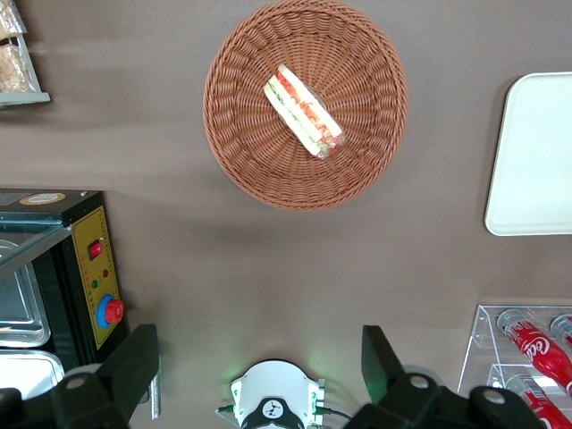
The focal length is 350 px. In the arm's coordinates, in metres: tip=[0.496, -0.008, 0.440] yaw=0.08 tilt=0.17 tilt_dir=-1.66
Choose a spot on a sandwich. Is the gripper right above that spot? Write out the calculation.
Sandwich: pixel (304, 111)
Spot straight below the gripper: (286, 165)
Offset right in the image ≈ 0.026 m
Offset up in the image ≈ 0.087 m
Image right, in the arm's axes = (cos(yaw), sin(yaw)) = (cos(0.08), sin(0.08)) = (0.997, 0.080)
Image up, in the arm's axes = (-sin(yaw), cos(yaw)) = (-0.080, 0.997)
Move = offset right × image right + offset up × image up = 0.026 × (0.997, 0.080) + 0.087 × (-0.080, 0.997) = (0.019, 0.089) m
New position = tip + move = (0.496, -0.008) + (0.019, 0.089) = (0.515, 0.081) m
Length of the move = √(0.019² + 0.089²) = 0.091 m
Lined up (within 0.02 m)? 0.091 ≥ 0.02, so no
